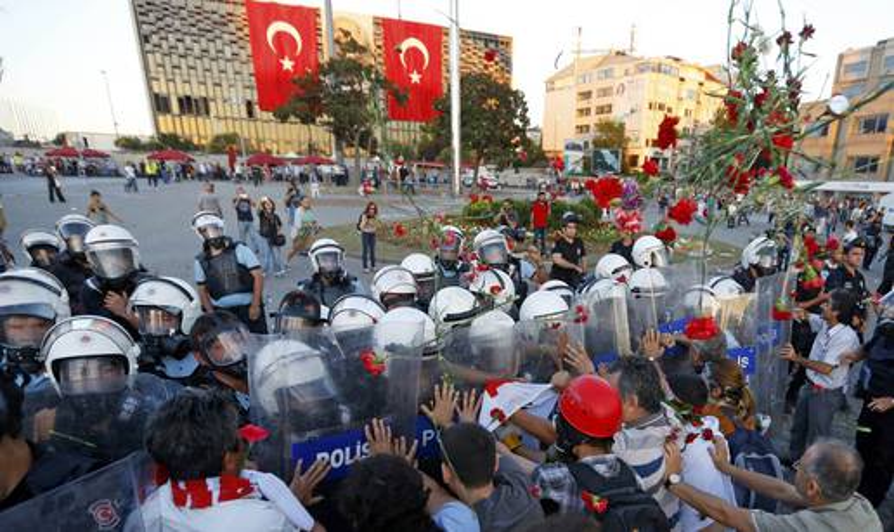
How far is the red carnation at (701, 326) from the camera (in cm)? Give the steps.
Endpoints: (684, 329), (719, 329)
Physical span ≈ 23.2 cm
Apparent span = 719 - 684 = 35 px
Focal length ≈ 440 px
Depth = focal length · physical span / apparent span = 440 · 23.2 / 35 = 291.7 cm
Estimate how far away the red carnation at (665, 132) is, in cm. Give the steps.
Endpoints: (672, 115), (664, 149)
Physical span ≈ 18.8 cm
Apparent span = √((672 - 664)² + (149 - 115)²) = 35 px
Depth = focal length · physical span / apparent span = 440 · 18.8 / 35 = 236.3 cm
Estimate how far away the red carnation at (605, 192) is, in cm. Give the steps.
Endpoints: (586, 186), (623, 186)
Physical span ≈ 21.7 cm
Apparent span = 623 - 586 = 37 px
Depth = focal length · physical span / apparent span = 440 · 21.7 / 37 = 258.1 cm
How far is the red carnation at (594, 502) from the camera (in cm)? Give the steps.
Endpoints: (581, 495), (608, 506)
Physical span ≈ 10.6 cm
Apparent span = √((608 - 581)² + (506 - 495)²) = 29 px
Depth = focal length · physical span / apparent span = 440 · 10.6 / 29 = 160.8 cm
